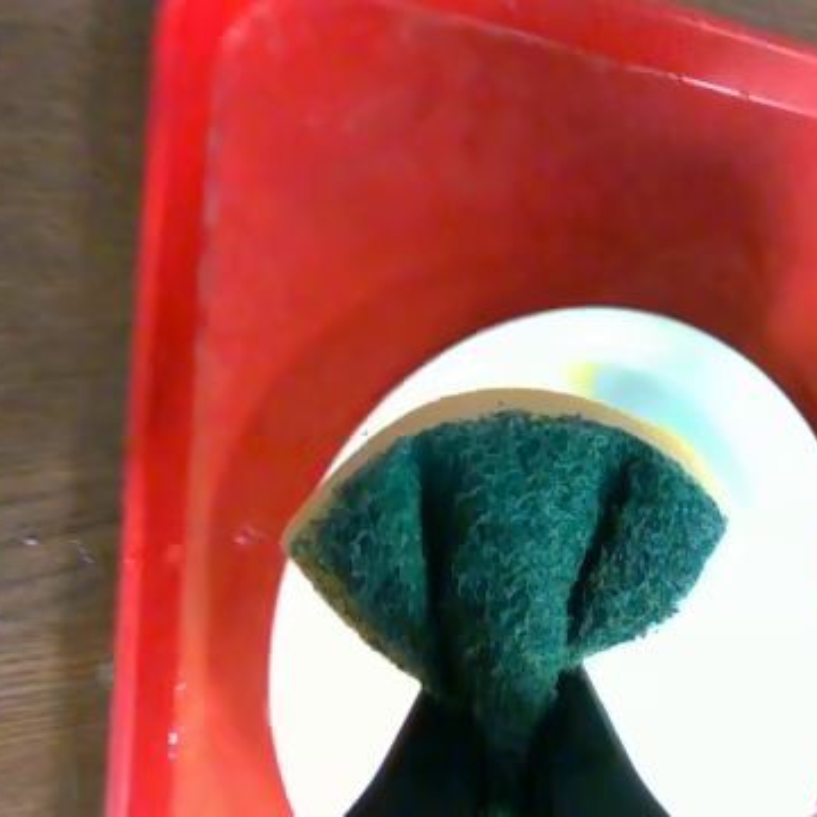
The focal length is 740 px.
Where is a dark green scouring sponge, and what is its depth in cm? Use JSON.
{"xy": [514, 545], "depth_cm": 8.0}
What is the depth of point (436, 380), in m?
0.21
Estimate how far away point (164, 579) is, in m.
0.18
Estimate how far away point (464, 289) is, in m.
0.22
